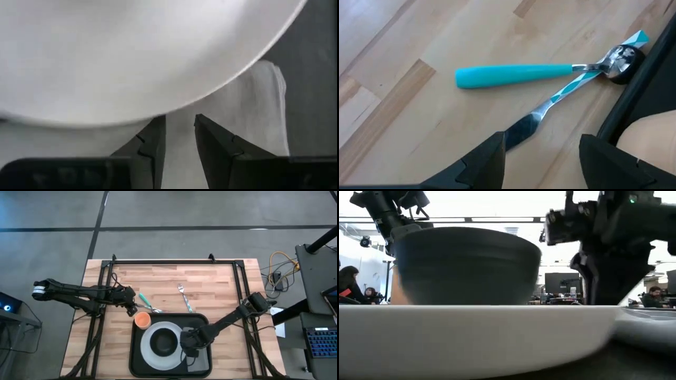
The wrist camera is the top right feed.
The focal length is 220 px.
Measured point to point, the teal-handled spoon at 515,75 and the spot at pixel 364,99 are 14.6cm apart.
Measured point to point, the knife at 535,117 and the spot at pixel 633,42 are 12.7cm apart.
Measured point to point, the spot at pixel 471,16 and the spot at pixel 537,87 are 10.1cm apart.
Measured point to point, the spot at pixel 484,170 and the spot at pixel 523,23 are 18.8cm apart.
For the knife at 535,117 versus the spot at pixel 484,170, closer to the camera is the spot at pixel 484,170.
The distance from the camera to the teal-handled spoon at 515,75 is 20.4cm.
